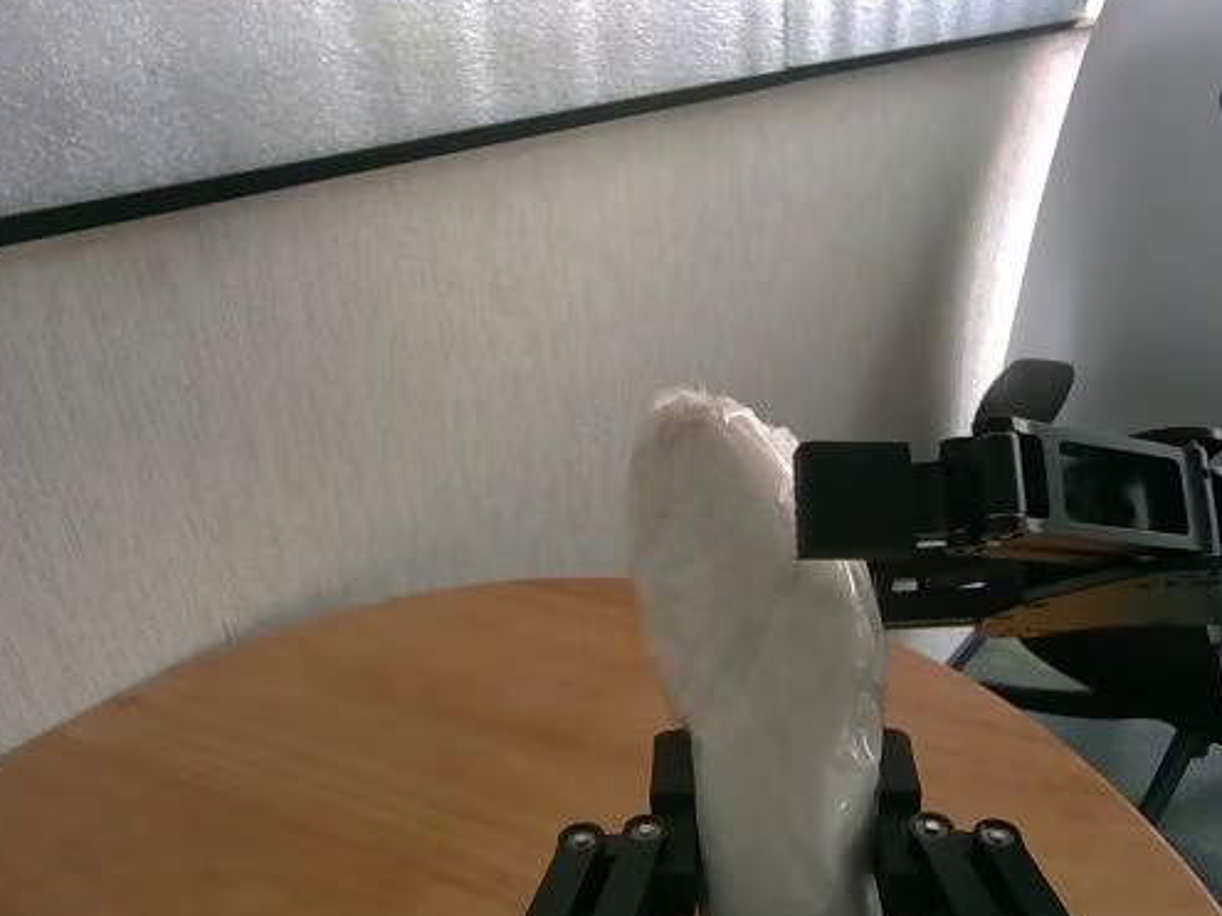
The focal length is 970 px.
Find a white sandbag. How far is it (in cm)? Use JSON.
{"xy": [768, 645], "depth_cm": 16.6}
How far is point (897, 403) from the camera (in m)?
1.186
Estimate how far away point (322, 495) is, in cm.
57.8
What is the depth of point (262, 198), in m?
0.498
